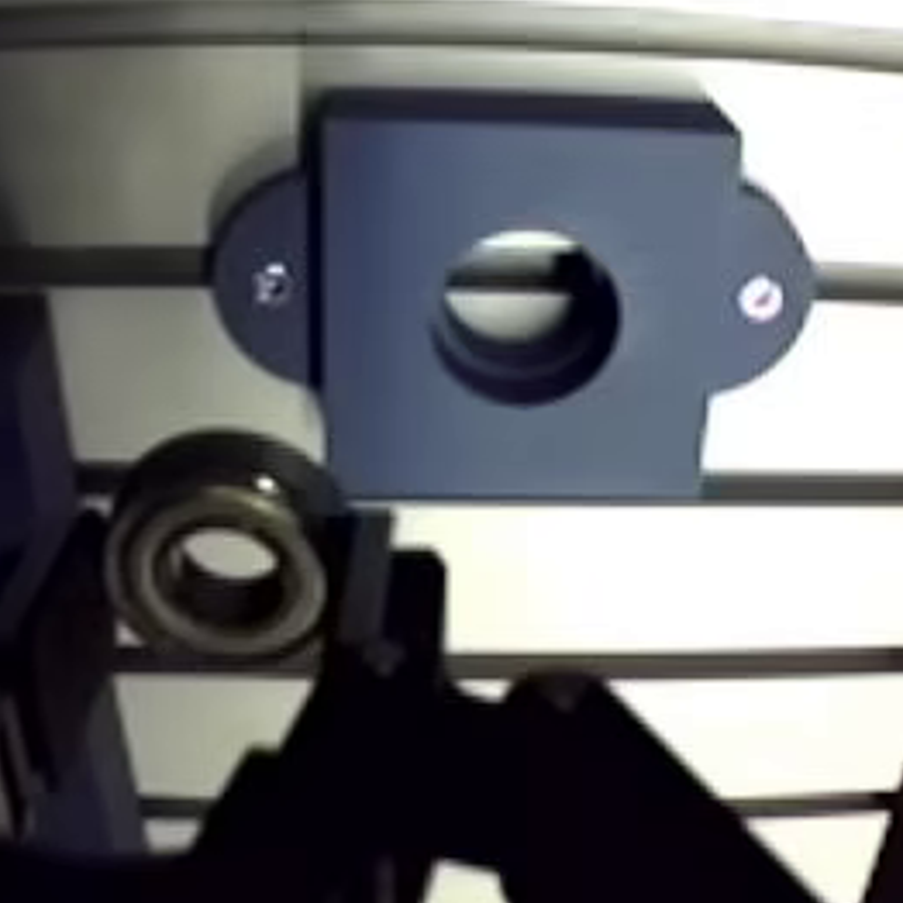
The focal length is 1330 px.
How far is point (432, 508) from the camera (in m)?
0.291
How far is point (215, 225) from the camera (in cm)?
25.7
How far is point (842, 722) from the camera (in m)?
0.325
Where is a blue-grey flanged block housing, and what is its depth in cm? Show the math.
Pixel: (563, 411)
Opposite edges: (218, 291), (807, 300)
Apparent span = √((807 − 218)² + (300 − 291)²) = 589 px
Actual span ≈ 11.6 cm
Distance = focal length × actual span ÷ apparent span = 1330 × 11.6 ÷ 589 = 26.2 cm
